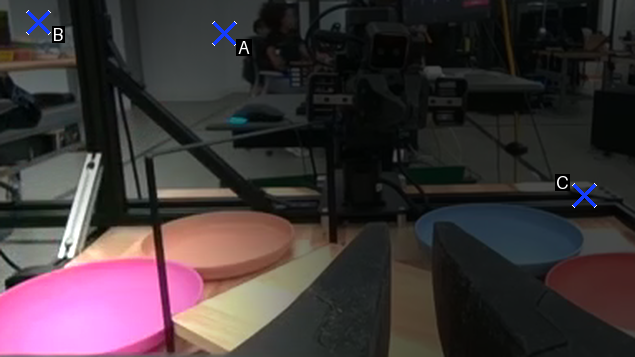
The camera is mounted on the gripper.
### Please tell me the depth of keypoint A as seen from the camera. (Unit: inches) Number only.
208.3

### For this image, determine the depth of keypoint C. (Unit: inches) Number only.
30.3

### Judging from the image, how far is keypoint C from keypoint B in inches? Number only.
208.9

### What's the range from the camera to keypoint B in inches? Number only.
195.7

